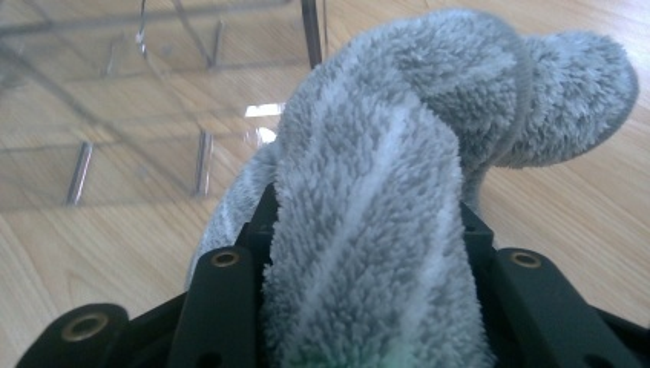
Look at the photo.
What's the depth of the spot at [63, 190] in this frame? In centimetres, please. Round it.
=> 20 centimetres
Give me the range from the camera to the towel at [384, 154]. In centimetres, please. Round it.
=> 7 centimetres
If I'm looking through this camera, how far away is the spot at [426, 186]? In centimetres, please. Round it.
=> 7 centimetres
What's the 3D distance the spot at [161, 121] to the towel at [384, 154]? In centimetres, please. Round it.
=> 19 centimetres
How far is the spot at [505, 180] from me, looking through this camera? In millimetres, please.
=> 183 millimetres
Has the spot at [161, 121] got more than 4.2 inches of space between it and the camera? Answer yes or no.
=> yes
